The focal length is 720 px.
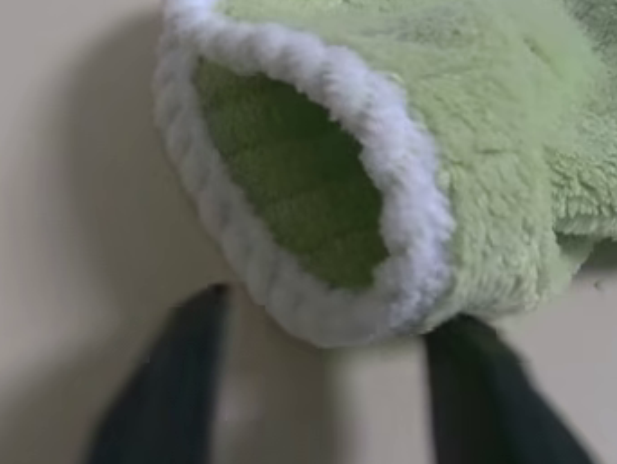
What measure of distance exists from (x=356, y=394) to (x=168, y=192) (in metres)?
0.058

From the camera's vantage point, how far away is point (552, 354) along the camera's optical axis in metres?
0.153

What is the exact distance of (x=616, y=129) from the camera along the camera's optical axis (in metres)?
0.144

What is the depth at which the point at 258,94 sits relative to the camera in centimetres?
14.2

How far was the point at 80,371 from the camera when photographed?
133mm

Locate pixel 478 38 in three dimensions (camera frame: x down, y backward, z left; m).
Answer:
(-0.035, -0.134, -0.031)

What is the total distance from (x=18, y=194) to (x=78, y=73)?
33mm

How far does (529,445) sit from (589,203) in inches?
2.36

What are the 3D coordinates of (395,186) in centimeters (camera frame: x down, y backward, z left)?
(-0.6, -10.5, -1.3)

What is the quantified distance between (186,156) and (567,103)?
0.075 meters

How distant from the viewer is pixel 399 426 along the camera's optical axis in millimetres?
142

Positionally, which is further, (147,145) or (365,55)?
(147,145)

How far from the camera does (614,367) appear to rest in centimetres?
15.5

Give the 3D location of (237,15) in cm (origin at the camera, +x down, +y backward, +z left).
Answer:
(-4.4, -14.7, 1.5)

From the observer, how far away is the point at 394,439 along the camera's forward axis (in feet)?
0.460

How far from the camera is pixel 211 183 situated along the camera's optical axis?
0.143 meters

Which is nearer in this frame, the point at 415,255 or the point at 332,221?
the point at 415,255

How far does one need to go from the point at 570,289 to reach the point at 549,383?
23mm

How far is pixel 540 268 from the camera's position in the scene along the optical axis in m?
0.115

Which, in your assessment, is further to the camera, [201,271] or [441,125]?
[201,271]
